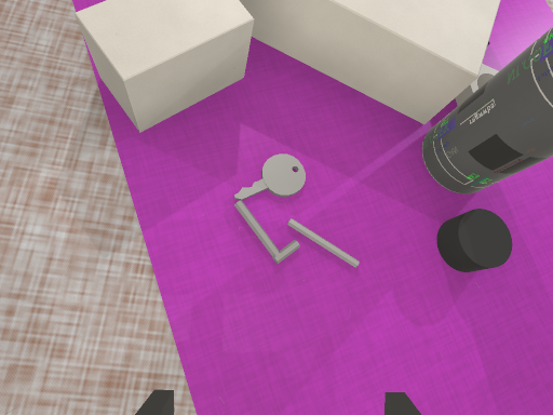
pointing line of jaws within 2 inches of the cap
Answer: no
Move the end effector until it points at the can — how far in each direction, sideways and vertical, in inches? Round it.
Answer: right by 4 inches and up by 4 inches
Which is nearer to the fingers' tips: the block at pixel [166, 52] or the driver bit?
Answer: the driver bit
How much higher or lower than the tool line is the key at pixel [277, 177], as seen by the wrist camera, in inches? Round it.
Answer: up by 3 inches
